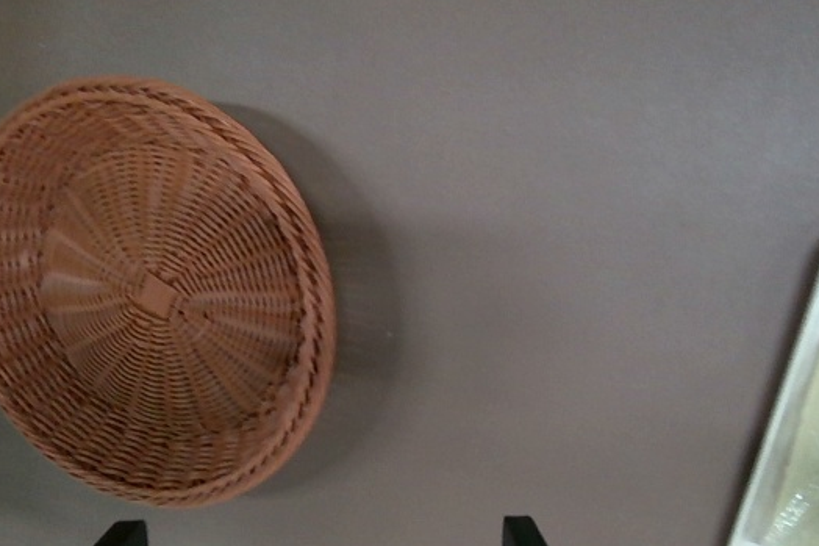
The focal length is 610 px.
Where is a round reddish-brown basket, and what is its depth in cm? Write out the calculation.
Location: (141, 276)
Endpoints: (37, 97), (250, 487)
Span in pixels = √((250 - 37)² + (487 - 97)²) = 444 px
Physical span ≈ 28.9 cm
Depth = focal length × physical span / span in pixels = 610 × 28.9 / 444 = 39.7 cm
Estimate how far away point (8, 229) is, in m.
0.44
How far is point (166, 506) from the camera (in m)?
0.44
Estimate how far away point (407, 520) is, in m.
0.46
